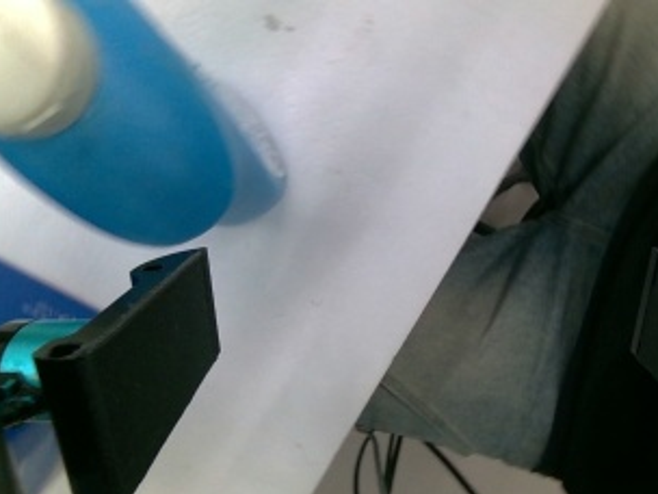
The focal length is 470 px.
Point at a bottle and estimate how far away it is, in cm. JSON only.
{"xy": [59, 74], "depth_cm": 9.1}
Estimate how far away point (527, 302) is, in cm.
43.4
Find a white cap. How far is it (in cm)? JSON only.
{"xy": [9, 48], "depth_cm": 8.4}
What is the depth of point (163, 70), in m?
0.12
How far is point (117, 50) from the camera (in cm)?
10.4
